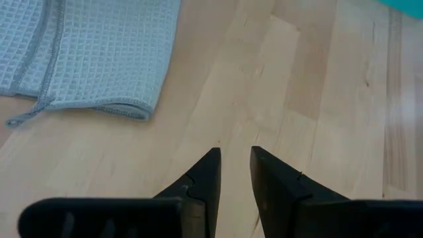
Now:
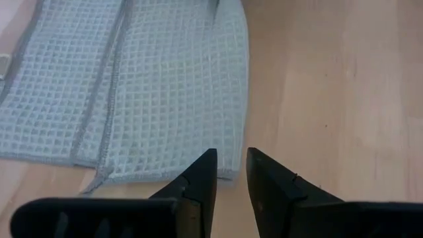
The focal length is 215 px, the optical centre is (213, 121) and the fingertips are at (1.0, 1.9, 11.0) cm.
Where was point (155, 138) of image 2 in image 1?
[92, 78]
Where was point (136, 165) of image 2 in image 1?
[75, 96]
